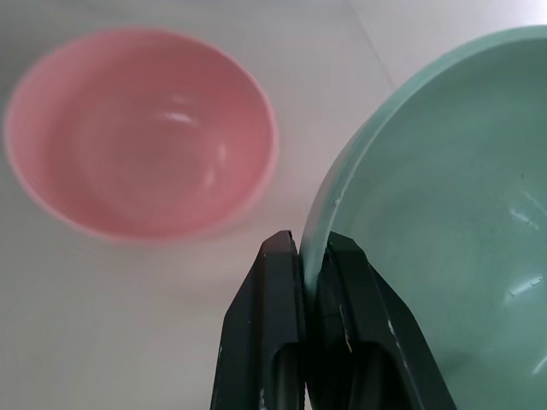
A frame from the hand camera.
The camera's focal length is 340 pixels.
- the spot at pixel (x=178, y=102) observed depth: 217 mm
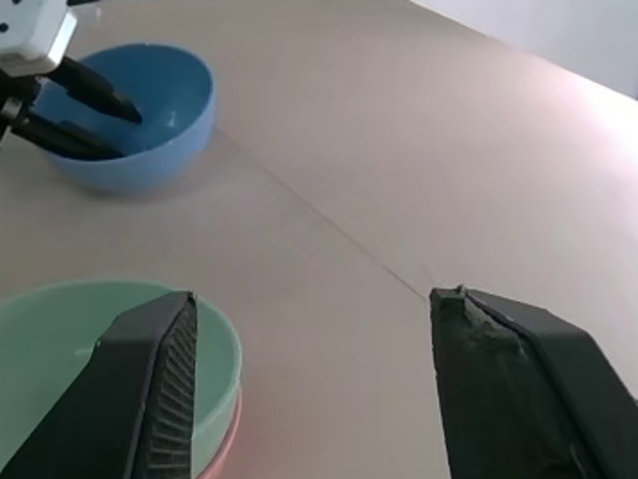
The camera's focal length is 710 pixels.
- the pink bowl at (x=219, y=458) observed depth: 290 mm
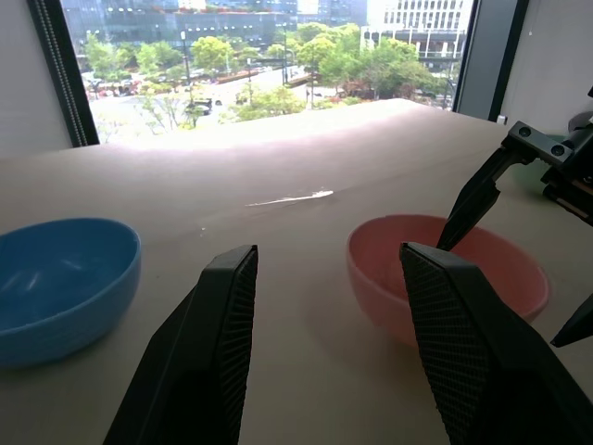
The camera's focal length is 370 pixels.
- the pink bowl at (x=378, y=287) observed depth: 209 mm
